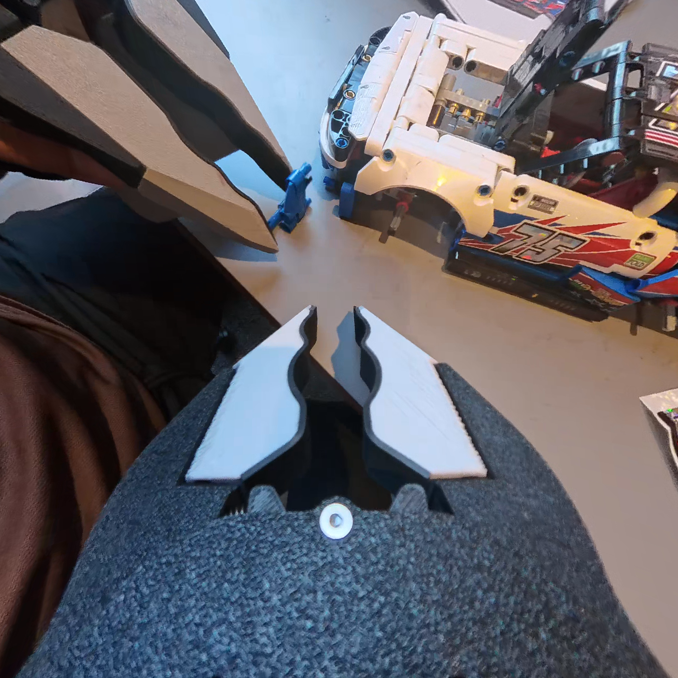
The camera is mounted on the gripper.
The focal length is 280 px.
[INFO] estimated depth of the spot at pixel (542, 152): 13.7 centimeters
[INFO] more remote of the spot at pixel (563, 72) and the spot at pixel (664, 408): the spot at pixel (664, 408)
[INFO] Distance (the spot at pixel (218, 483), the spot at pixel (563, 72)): 18.8 centimeters
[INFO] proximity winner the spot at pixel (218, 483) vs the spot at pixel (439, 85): the spot at pixel (218, 483)
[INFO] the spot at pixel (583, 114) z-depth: 14.9 centimeters
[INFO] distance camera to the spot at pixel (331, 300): 16.3 centimeters
